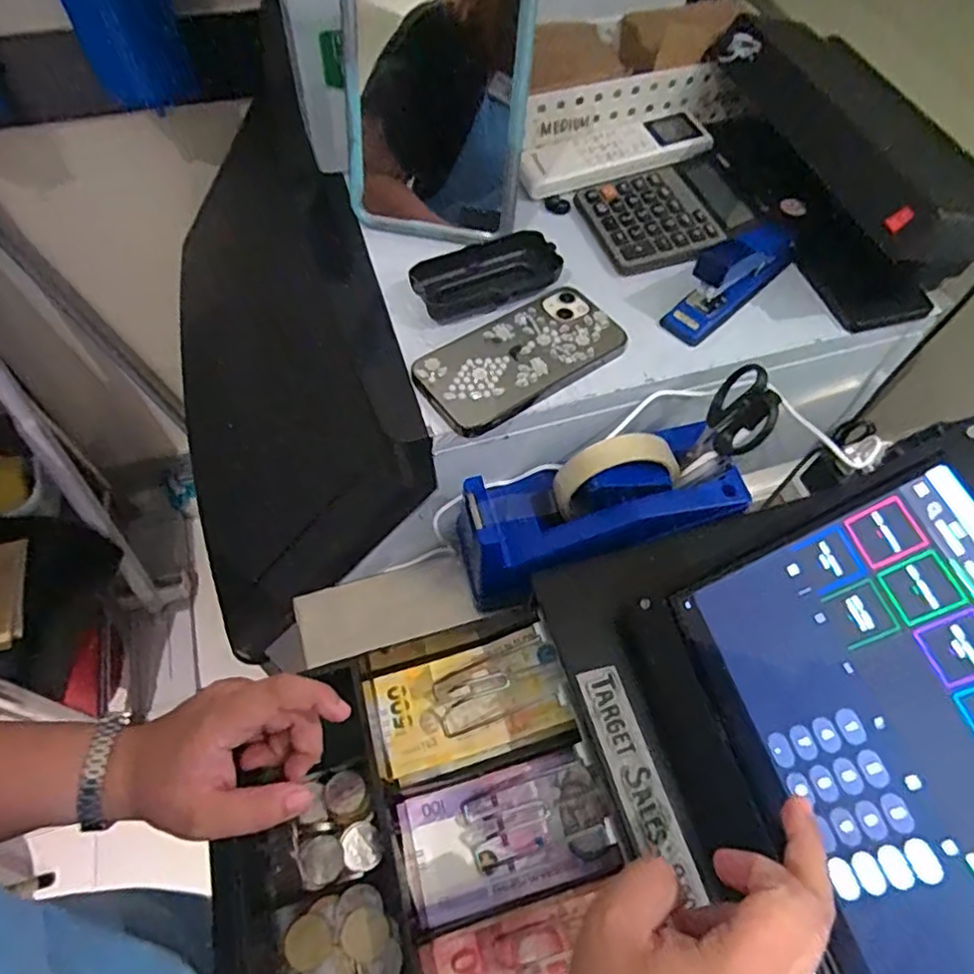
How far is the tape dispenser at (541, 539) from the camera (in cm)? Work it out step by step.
Edges: (458, 550), (743, 479)
Real size across the line of sight ≈ 20.7 cm
Apparent size = √((743 - 458)² + (550 - 479)²) = 294 px
Focal length ≈ 650 px
Depth = focal length × real size / apparent size = 650 × 20.7 / 294 = 45.8 cm
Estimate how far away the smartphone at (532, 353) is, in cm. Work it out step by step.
Edges: (431, 406), (607, 314)
Real size across the line of sight ≈ 14.0 cm
Apparent size = √((607 - 431)² + (406 - 314)²) = 199 px
Depth = focal length × real size / apparent size = 650 × 14.0 / 199 = 45.7 cm
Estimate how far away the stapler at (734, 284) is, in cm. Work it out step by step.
Edges: (664, 330), (781, 225)
Real size across the line of sight ≈ 11.8 cm
Apparent size = √((781 - 664)² + (330 - 225)²) = 157 px
Depth = focal length × real size / apparent size = 650 × 11.8 / 157 = 48.9 cm
